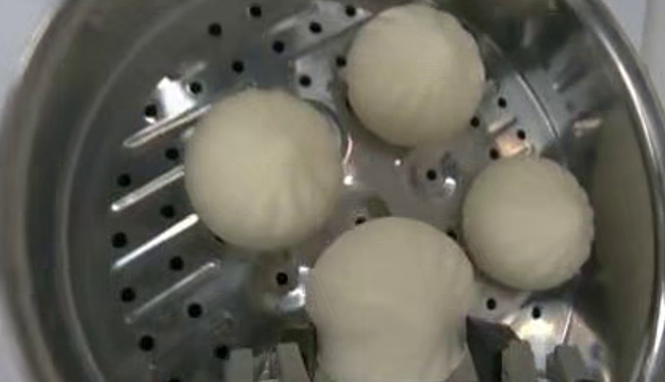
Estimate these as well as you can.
Input: What's the depth to the baozi at column 390, row 294?
Output: 0.232 meters
Input: Identify the one closer to the camera: pixel column 40, row 195 or the steamer at column 606, row 151.
Output: pixel column 40, row 195
Input: Distance of pixel column 119, row 274 from the lens?
Output: 0.243 meters
Input: If I'm looking through this camera, how far away is pixel column 79, row 16?
Output: 0.196 meters
Input: How far off is the baozi at column 390, row 294 from the steamer at column 606, row 151?
Output: 0.154 meters
Input: the depth at pixel column 229, row 82?
Output: 0.277 meters
